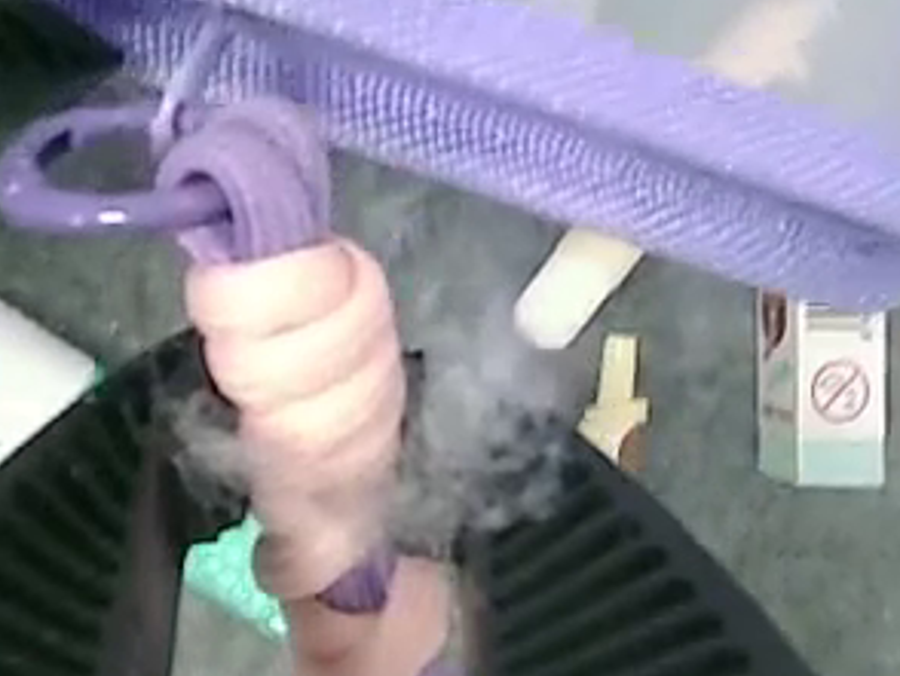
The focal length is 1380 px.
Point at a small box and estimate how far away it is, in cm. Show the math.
Location: (821, 359)
Edge pixels: (757, 391), (886, 391)
Span in the image = 886 − 757 = 129 px
Real span ≈ 2.1 cm
Depth = focal length × real span / span in the image = 1380 × 2.1 / 129 = 22.5 cm
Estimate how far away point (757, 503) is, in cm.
24.1
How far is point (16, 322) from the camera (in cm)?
20.4
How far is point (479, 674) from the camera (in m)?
0.094
